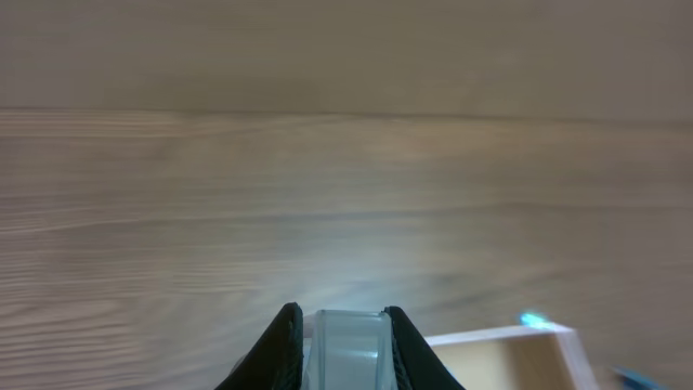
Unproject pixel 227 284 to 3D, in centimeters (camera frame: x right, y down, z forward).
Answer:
(-13.2, 9.6, 38.5)

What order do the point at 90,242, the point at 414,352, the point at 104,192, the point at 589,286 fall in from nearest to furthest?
the point at 414,352 < the point at 90,242 < the point at 104,192 < the point at 589,286

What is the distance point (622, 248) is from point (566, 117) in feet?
0.76

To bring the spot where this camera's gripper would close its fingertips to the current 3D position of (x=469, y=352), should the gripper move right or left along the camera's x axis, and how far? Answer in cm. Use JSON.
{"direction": "right", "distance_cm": 13.7}

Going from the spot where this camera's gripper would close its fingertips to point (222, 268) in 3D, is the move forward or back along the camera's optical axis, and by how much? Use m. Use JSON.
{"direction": "forward", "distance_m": 0.297}

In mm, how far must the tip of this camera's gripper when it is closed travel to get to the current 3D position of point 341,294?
316

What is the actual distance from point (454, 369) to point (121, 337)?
345 millimetres

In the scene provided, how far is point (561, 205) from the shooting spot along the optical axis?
520 mm

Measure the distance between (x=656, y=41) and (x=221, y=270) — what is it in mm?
629

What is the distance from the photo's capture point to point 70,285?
356 millimetres

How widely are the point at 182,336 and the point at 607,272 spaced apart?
0.54 metres

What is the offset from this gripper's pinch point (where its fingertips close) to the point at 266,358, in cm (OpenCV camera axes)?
(-1.4, -0.4, -3.0)

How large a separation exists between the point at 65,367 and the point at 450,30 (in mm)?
531

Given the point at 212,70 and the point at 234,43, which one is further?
the point at 212,70

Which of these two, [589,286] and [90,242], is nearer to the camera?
[90,242]

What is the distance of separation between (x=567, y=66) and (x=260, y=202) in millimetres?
462

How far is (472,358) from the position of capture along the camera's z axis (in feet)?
1.28

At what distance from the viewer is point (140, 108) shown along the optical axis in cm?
47.0

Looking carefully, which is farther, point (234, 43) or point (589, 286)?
point (589, 286)

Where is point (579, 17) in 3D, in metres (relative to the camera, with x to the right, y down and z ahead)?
(0.278, -0.215, 0.418)

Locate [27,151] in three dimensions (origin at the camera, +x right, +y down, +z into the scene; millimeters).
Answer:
(-384, -55, 417)

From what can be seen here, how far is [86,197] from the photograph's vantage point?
402 millimetres

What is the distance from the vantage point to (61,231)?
0.38 meters

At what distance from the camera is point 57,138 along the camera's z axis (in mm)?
431

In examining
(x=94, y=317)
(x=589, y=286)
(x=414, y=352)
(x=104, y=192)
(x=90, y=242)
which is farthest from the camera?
(x=589, y=286)

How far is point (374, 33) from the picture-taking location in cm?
40.4

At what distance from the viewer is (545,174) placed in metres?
0.54
